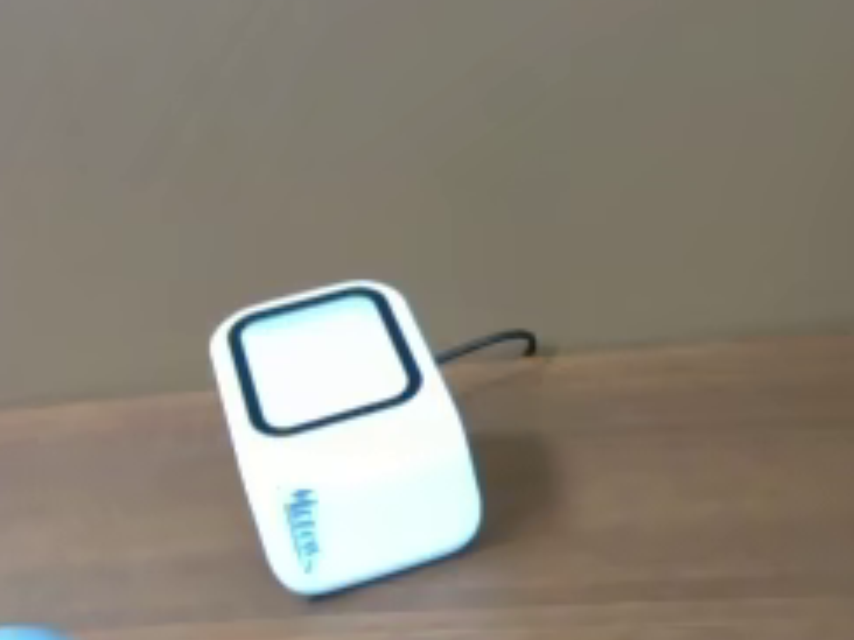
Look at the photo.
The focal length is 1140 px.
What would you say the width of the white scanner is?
About 89 millimetres
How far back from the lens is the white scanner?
About 451 millimetres
